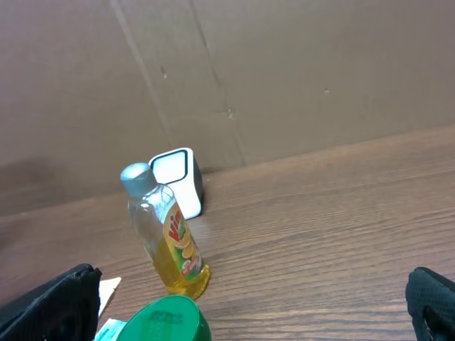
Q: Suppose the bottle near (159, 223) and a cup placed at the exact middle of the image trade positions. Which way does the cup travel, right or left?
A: left
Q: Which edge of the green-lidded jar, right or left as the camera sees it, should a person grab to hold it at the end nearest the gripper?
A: right
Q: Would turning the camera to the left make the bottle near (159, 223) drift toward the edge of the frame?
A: no
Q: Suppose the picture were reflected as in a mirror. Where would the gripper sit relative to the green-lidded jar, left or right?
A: left
